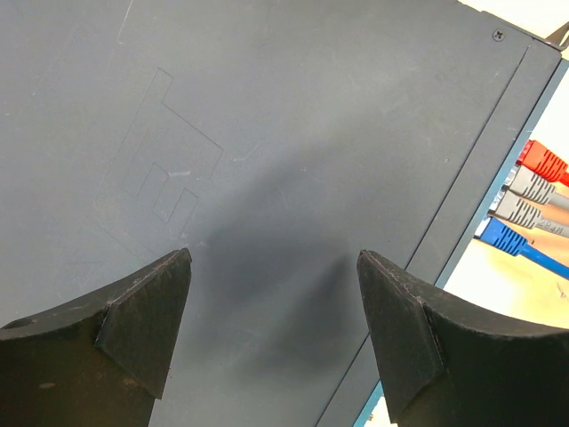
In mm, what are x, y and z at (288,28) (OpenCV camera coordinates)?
(1, -85, 156)

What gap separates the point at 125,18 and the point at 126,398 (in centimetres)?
16.0

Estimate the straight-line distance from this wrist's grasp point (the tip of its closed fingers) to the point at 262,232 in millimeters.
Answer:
16

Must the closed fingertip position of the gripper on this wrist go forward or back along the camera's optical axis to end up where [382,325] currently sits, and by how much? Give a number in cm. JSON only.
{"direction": "back", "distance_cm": 3.5}

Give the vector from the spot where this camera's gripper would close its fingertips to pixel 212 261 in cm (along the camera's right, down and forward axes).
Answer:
(-2.9, 0.4, 1.4)

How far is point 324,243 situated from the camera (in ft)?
0.53

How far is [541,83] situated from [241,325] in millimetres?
173

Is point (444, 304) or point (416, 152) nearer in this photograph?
point (444, 304)

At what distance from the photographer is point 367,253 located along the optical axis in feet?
0.46

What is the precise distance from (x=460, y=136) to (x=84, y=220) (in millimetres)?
179

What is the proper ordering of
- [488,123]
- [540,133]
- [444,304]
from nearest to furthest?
[444,304]
[488,123]
[540,133]

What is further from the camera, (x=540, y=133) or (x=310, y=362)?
(x=540, y=133)

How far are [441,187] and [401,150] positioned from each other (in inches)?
0.96

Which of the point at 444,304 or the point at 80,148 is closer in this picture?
the point at 444,304

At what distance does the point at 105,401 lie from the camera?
8.1 centimetres

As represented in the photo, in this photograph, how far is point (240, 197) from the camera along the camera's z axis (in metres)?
0.16

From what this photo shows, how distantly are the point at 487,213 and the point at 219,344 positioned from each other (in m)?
0.15

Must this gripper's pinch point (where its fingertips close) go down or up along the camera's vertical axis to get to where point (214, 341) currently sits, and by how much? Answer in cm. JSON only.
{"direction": "down", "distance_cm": 4.2}

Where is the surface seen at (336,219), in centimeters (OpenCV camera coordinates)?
(2.3, 0.0, 15.9)

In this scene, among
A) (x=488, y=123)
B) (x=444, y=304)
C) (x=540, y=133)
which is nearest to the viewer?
(x=444, y=304)

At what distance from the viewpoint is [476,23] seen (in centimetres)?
15.1

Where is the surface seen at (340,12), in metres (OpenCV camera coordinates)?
(0.024, -0.092, 0.154)

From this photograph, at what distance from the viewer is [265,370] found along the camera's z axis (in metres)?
0.17

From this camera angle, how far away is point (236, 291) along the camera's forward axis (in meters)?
0.16

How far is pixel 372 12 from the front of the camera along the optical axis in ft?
0.50

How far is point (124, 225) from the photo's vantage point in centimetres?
16.5

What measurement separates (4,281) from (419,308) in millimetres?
191
